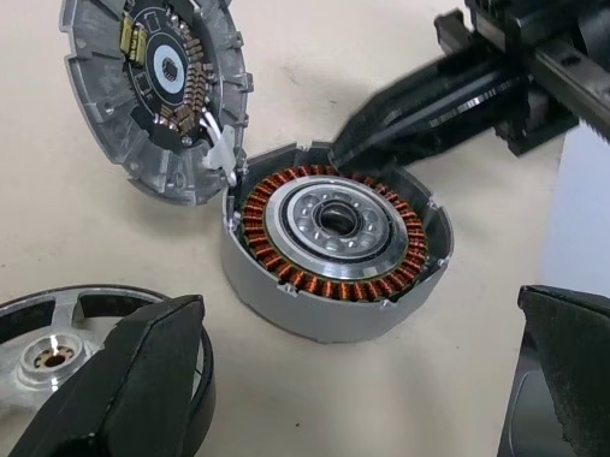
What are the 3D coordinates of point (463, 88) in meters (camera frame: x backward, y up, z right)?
(-0.163, 0.048, 0.054)

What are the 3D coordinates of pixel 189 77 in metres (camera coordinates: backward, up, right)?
(-0.163, 0.051, -0.039)

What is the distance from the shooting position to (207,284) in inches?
6.92

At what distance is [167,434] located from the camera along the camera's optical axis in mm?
75

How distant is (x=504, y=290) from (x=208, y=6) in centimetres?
16.3

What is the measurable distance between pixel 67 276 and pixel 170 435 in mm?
108

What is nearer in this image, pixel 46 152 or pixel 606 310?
pixel 606 310

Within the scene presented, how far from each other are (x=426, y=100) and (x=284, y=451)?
12.6 centimetres

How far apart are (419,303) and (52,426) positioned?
0.140 metres

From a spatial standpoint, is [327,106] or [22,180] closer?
[22,180]

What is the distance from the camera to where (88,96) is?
125 millimetres

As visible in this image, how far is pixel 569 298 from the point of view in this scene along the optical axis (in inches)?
3.41

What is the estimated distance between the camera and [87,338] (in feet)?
0.420

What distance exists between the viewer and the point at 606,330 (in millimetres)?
74

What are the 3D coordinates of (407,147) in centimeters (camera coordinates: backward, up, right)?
(-17.7, 3.0, 3.8)

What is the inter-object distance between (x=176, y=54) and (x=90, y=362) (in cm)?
11.9

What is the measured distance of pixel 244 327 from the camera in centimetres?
16.8

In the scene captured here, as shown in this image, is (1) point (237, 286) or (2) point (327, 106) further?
(2) point (327, 106)

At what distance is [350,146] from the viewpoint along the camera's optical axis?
0.182 meters

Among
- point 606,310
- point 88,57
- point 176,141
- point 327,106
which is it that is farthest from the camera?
point 327,106

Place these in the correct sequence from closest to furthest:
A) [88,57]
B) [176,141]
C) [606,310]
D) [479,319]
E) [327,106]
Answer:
[606,310] < [88,57] < [176,141] < [479,319] < [327,106]

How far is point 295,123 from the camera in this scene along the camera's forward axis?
25.8 centimetres

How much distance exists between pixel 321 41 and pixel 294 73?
49 mm
